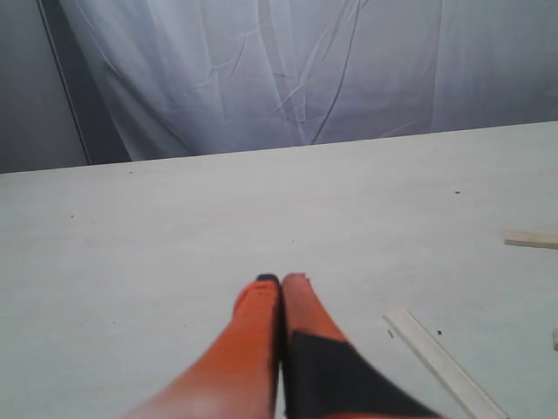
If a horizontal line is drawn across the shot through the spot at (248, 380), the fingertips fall above it.
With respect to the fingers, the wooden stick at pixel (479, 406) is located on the right.
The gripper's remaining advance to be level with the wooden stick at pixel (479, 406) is 5 in.
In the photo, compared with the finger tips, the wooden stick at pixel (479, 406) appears lower.
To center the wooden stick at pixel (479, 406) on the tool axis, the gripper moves 5 in to the right and 7 in down.
